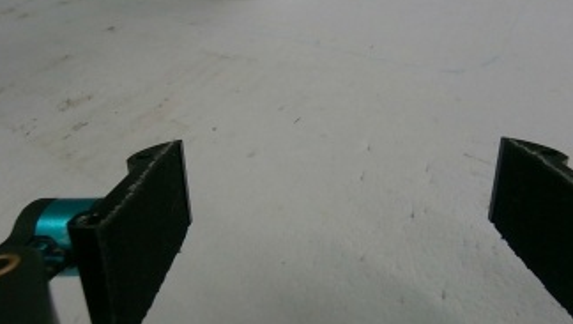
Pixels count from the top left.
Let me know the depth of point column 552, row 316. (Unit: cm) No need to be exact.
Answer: 12
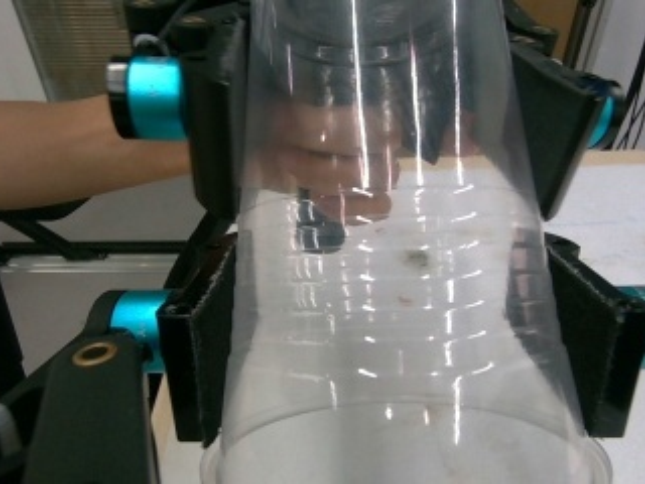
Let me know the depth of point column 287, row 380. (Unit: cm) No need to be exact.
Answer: 6
